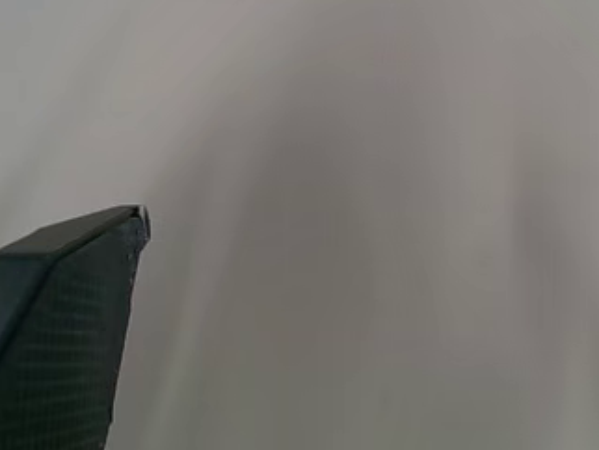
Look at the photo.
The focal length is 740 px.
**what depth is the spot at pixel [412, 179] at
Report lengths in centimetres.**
approx. 17.6 cm

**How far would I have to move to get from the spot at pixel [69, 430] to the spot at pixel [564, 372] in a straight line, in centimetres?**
approx. 9.6 cm

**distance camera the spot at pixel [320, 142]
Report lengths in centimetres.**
approx. 18.4 cm

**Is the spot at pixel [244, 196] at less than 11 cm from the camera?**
no

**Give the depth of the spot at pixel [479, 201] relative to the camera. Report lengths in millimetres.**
approx. 172 mm

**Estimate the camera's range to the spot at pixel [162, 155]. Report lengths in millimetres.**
approx. 179 mm

